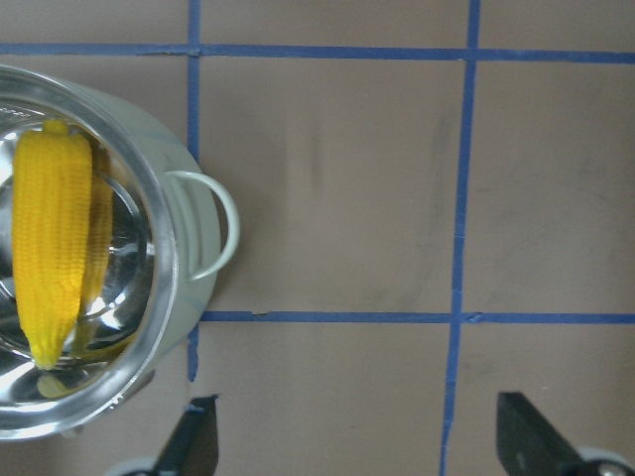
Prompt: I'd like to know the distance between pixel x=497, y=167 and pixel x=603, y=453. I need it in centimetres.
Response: Best guess: 29.8 cm.

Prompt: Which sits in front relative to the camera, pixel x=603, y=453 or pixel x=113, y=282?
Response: It's pixel x=113, y=282.

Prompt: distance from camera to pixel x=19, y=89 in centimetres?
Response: 28.5 cm, roughly.

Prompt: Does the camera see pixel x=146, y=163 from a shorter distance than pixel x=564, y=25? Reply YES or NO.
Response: YES

